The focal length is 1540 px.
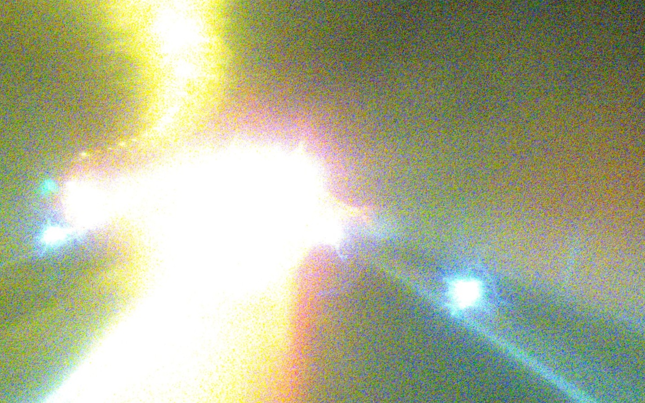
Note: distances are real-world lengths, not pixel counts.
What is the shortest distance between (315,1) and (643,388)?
1885 cm

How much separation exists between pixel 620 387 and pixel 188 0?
20.3m

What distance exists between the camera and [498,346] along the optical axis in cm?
1474

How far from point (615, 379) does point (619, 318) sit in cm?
505

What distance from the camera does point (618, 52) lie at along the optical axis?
57.8 ft

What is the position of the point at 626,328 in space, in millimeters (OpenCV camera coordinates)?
(2931, 1218, 14917)

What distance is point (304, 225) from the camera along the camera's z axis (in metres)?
30.4

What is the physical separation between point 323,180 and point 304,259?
5.19ft

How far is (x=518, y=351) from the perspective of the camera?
14.0m

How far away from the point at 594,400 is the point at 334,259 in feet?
63.5

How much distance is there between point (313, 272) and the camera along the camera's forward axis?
30.4 m

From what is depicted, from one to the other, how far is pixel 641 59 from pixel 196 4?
598 inches

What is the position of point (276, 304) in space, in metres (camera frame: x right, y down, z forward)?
(-0.91, 2.00, 30.30)

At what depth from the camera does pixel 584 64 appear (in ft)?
65.1

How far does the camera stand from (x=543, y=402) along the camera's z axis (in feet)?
36.7

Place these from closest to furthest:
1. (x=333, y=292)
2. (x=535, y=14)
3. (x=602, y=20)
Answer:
1. (x=602, y=20)
2. (x=535, y=14)
3. (x=333, y=292)

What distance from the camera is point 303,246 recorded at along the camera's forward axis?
3031 cm

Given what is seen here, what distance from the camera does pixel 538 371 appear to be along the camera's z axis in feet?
40.0

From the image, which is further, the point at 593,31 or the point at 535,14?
the point at 535,14

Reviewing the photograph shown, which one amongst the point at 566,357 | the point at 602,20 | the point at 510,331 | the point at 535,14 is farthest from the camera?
the point at 535,14

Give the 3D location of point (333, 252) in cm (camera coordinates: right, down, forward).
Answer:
(22, 99, 3034)

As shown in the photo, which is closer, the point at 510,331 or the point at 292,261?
the point at 510,331

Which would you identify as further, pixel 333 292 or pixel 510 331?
pixel 333 292
